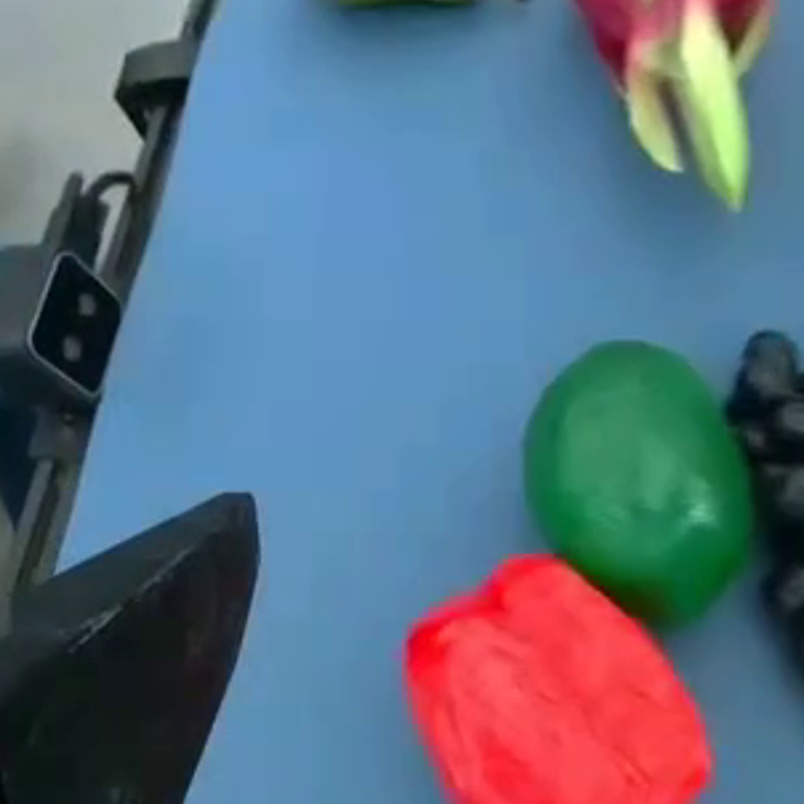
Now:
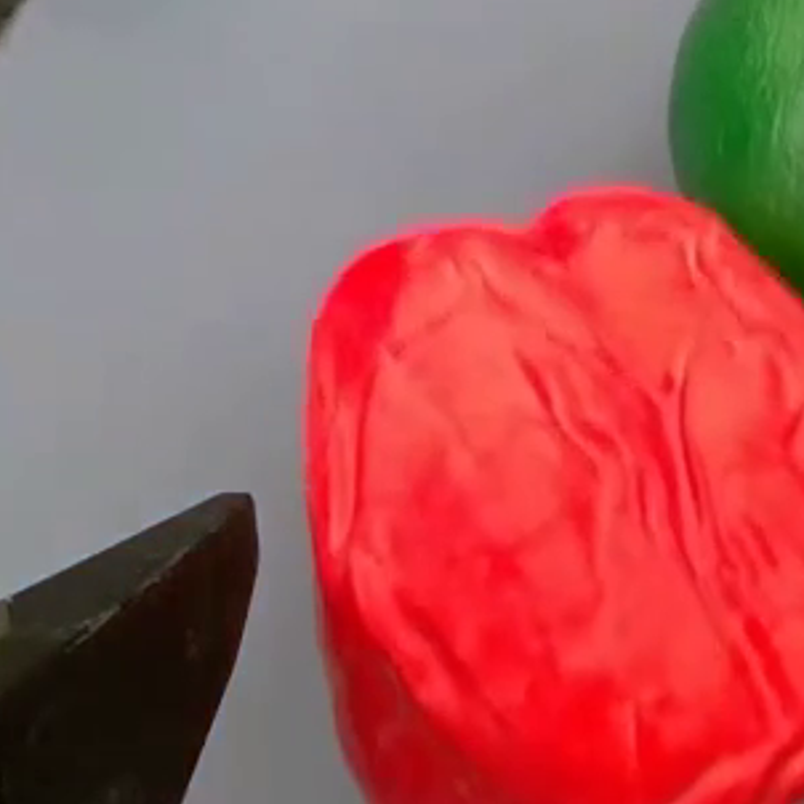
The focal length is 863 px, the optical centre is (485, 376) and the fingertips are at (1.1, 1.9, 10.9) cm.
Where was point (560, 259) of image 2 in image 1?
[508, 614]
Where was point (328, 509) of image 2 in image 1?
[451, 769]
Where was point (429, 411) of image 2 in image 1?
[481, 712]
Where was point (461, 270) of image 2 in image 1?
[474, 638]
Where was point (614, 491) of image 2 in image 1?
[564, 723]
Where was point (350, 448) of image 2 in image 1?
[451, 736]
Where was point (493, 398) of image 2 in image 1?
[505, 698]
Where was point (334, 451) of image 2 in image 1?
[443, 740]
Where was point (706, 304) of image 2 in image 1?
[577, 623]
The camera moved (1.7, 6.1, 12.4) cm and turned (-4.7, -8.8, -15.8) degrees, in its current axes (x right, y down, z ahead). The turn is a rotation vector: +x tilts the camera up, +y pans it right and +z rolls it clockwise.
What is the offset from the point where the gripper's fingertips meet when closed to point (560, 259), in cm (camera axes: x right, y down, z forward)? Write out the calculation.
In image 1: (508, 614)
Lens distortion: small
Without the rotation = (508, 614) rotated by (4.7, 8.8, 15.8) degrees = (583, 558)
Parallax in y = 558 − 259 = 299 px
Pixels from centre = 558 − 376 = 182 px
Depth = (focal length × move down − pixels from centre × move ahead) / parallax = (863 × 6.1 − 182 × 12.4) / 299 = (5264.3 − 2256.8) / 299 = 3007.5 / 299 = 10.1 cm
Right of the camera = (x − centre x) × depth / focal length = (560 − 485) × 10.1 / 863 = 0.9 cm
Down from the camera = (y − centre y) × depth / focal length = (259 − 376) × 10.1 / 863 = -1.4 cm
Offset = (right, down, depth) − fingertips = (0.9, -1.4, 10.1) − (1.1, 1.9, 10.9) = (-0.2, -3.3, -0.8) cm
Is that point where the fingertips would close? no
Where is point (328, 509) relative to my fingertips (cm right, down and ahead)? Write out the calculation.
In image 1: (451, 769)
Lens distortion: small
Without the rotation = (451, 769) rotated by (4.7, 8.8, 15.8) degrees = (488, 681)
Parallax in y = 681 − 509 = 172 px
Pixels from centre = 681 − 376 = 305 px
Depth = (focal length × move down − pixels from centre × move ahead) / parallax = (863 × 6.1 − 305 × 12.4) / 172 = (5264.3 − 3782) / 172 = 1482.3 / 172 = 8.6 cm
Right of the camera = (x − centre x) × depth / focal length = (328 − 485) × 8.6 / 863 = -1.6 cm
Down from the camera = (y − centre y) × depth / focal length = (509 − 376) × 8.6 / 863 = 1.3 cm
Offset = (right, down, depth) − fingertips = (-1.6, 1.3, 8.6) − (1.1, 1.9, 10.9) = (-2.7, -0.6, -2.3) cm
Is that point where the fingertips would close? maybe
